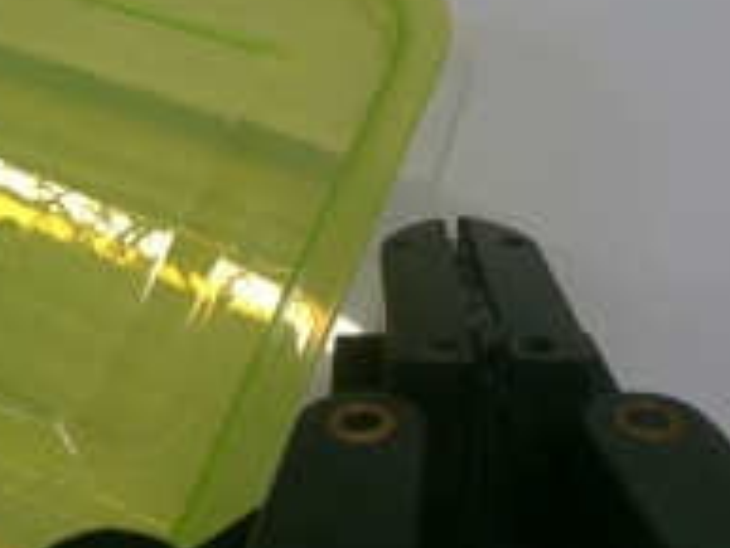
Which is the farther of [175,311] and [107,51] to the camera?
[107,51]

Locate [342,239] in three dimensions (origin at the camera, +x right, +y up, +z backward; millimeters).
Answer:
(-4, 7, -168)

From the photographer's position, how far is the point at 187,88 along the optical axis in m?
0.185

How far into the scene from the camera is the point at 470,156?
17.3cm

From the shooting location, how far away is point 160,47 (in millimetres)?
190

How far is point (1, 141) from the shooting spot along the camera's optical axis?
182 millimetres

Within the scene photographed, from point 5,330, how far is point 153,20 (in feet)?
0.259

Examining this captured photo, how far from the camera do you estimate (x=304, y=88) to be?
0.603 ft

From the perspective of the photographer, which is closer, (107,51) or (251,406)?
(251,406)

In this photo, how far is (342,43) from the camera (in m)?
0.188

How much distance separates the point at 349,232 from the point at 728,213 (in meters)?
0.077

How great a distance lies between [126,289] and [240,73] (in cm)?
5.6

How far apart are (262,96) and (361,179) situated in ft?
0.104

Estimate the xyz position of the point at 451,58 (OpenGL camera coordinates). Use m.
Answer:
(0.020, 0.048, -0.182)

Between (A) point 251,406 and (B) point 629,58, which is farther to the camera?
(B) point 629,58

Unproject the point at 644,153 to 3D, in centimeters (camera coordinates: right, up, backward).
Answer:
(5.9, 2.6, -17.2)

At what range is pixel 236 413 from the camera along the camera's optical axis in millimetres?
155

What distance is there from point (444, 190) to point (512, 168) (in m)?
0.015

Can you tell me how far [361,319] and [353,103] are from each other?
0.051m

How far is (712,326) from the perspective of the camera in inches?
6.20

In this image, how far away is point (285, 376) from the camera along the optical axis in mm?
158
